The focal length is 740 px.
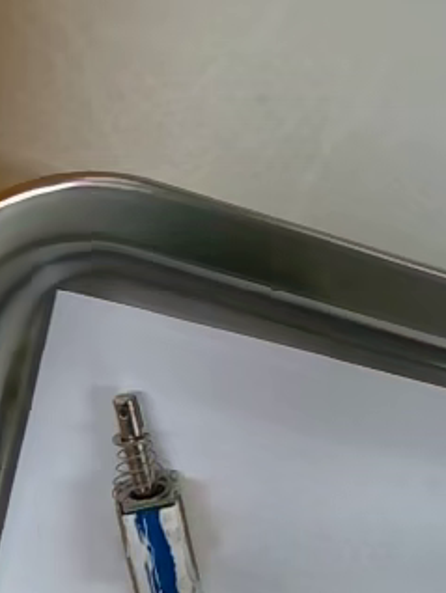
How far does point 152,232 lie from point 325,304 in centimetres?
3.5

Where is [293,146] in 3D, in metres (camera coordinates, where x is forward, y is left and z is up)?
(0.161, -0.015, 0.031)

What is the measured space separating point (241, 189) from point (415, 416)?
6.8 cm

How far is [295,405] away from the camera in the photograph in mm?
173

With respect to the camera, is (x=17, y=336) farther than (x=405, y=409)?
No

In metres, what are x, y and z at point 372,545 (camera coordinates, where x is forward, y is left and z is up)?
(0.184, -0.038, -0.064)

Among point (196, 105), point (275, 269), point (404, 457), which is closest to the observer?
point (275, 269)

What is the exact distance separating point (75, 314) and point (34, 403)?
2.4cm

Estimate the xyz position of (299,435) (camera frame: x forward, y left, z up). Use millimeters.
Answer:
(175, -18, -33)

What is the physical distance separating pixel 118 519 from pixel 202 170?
8.0cm

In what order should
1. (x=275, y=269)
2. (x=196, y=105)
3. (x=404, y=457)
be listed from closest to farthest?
(x=275, y=269) < (x=196, y=105) < (x=404, y=457)

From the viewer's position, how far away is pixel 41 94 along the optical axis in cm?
15.3

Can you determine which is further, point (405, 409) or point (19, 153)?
point (405, 409)

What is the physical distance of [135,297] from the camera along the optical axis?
6.40 inches

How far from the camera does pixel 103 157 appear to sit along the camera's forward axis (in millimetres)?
157

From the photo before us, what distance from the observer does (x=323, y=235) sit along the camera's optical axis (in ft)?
0.45

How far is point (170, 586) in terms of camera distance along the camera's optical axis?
0.538 feet

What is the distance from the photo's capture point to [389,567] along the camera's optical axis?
18.6 centimetres

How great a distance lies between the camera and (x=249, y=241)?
0.14 meters

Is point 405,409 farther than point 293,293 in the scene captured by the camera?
Yes

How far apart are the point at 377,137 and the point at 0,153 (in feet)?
0.26

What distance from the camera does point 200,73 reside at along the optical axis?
0.16 meters
